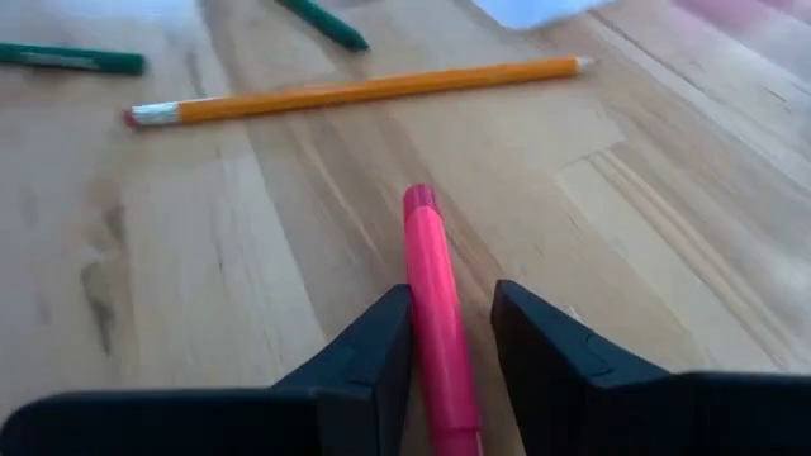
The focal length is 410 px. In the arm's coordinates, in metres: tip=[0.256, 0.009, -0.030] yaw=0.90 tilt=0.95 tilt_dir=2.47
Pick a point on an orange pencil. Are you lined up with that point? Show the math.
Orange pencil: at (356, 91)
Spot straight below the gripper: (453, 300)
Gap right in the picture ≈ -0.030 m
Gap up in the picture ≈ 0.072 m
Picture right, in the arm's axes = (cos(yaw), sin(yaw)) = (cos(0.90), sin(0.90)) = (0.622, 0.783)
Picture up, in the arm's axes = (-sin(yaw), cos(yaw)) = (-0.783, 0.622)
Move = gap right × picture right + gap up × picture up = -0.030 × (0.622, 0.783) + 0.072 × (-0.783, 0.622) = (-0.075, 0.021) m
Goal = tip + move = (0.256, 0.009) + (-0.075, 0.021) = (0.181, 0.030) m
Length of the move = √((-0.075)² + 0.021²) = 0.078 m
Lined up (within 0.02 m)? 0.078 ≥ 0.02, so no
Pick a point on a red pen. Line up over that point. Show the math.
Red pen: at (434, 271)
Spot straight below the gripper: (453, 300)
Gap right in the picture ≈ -0.005 m
Gap up in the picture ≈ 0.002 m
Picture right, in the arm's axes = (cos(yaw), sin(yaw)) = (cos(0.90), sin(0.90)) = (0.622, 0.783)
Picture up, in the arm's axes = (-sin(yaw), cos(yaw)) = (-0.783, 0.622)
Move = gap right × picture right + gap up × picture up = -0.005 × (0.622, 0.783) + 0.002 × (-0.783, 0.622) = (-0.005, -0.003) m
Goal = tip + move = (0.256, 0.009) + (-0.005, -0.003) = (0.251, 0.006) m
Length of the move = √((-0.005)² + (-0.003)²) = 0.006 m
Lined up already (within 0.02 m)? 0.006 < 0.02, so yes
